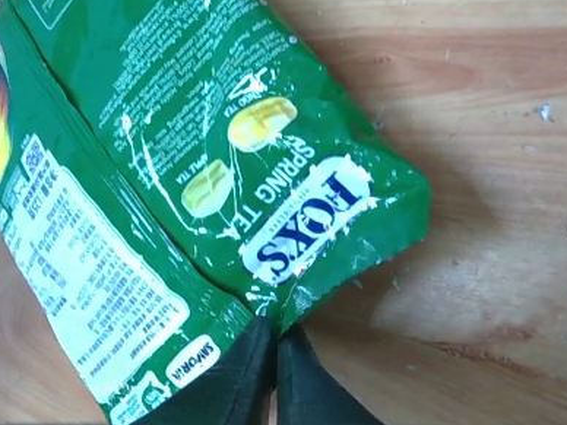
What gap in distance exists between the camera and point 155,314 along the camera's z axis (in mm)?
160

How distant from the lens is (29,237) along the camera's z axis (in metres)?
0.184

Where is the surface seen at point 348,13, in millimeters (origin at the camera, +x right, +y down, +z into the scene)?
(17, -51, 152)

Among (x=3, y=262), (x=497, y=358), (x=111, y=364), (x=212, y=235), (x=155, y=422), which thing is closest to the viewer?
(x=155, y=422)

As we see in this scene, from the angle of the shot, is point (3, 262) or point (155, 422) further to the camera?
point (3, 262)

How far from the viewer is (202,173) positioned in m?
0.145

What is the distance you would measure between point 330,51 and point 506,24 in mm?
45

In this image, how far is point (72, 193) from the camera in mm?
169

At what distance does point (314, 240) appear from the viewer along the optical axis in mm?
134

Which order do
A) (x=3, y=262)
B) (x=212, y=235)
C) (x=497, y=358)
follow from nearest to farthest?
1. (x=497, y=358)
2. (x=212, y=235)
3. (x=3, y=262)

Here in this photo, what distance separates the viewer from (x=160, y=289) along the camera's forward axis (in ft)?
0.518

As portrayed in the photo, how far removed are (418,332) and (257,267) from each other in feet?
0.140

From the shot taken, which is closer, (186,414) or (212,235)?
(186,414)

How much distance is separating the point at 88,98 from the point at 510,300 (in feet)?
0.399

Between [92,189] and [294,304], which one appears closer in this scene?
[294,304]

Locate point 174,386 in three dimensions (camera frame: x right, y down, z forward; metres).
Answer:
(-0.031, 0.050, 0.161)

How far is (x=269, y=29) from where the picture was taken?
14.0cm

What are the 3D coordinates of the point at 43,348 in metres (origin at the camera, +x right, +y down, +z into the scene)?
(-0.095, 0.054, 0.223)

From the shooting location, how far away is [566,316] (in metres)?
0.117

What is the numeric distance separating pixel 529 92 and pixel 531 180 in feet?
0.063

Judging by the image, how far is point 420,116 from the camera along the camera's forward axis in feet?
0.455

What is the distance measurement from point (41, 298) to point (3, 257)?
68 mm

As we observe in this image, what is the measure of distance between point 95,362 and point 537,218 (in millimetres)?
134
